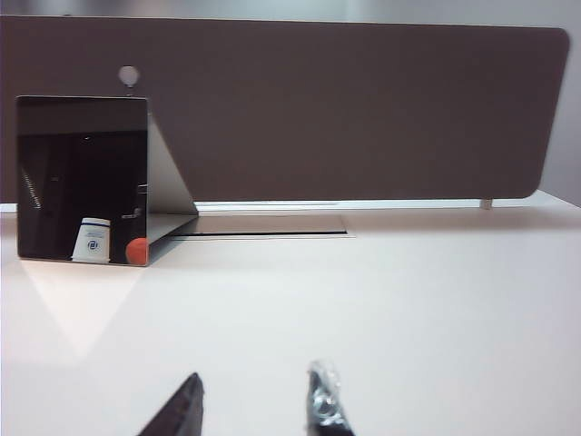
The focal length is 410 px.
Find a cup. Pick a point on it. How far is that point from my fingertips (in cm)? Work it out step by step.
Where the fingertips would meet: at (257, 377), depth ≈ 9.6 cm
Cup: at (92, 245), depth ≈ 59.2 cm
Forward = object depth − fingertip depth = 59.2 − 9.6 = 49.6 cm
Right of the fingertips ≈ -28.1 cm
Down from the fingertips ≈ 0.4 cm
Total distance = √(forward² + right² + down²) = √(49.6² + (-28.1)² + 0.4²) = 57.0 cm
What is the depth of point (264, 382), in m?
0.369
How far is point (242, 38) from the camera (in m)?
0.707
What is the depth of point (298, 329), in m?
0.447
